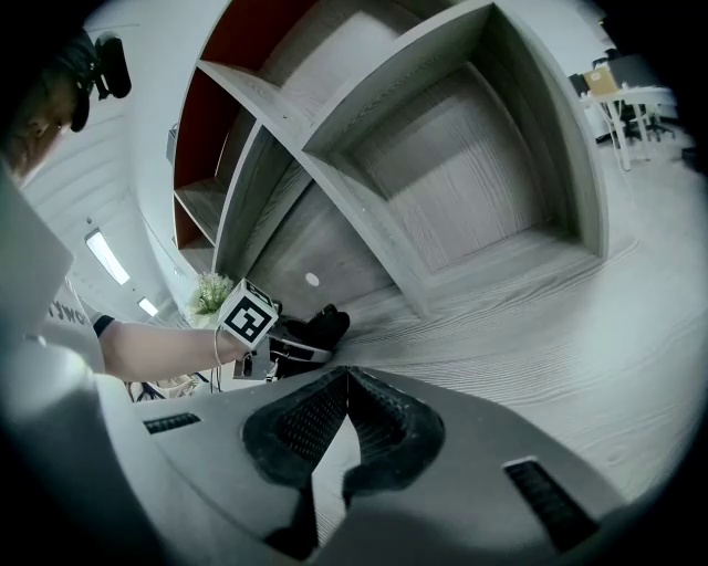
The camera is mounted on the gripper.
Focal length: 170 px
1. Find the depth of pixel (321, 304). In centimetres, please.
Approx. 54.8 cm.
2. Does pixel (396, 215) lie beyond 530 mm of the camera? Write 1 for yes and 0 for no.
0
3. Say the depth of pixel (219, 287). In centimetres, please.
Approx. 39.5 cm.
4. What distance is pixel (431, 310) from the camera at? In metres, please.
Approx. 0.232 m.
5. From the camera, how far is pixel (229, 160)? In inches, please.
Approx. 12.2 in.
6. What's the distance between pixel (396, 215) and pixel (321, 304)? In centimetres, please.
Approx. 37.6 cm.
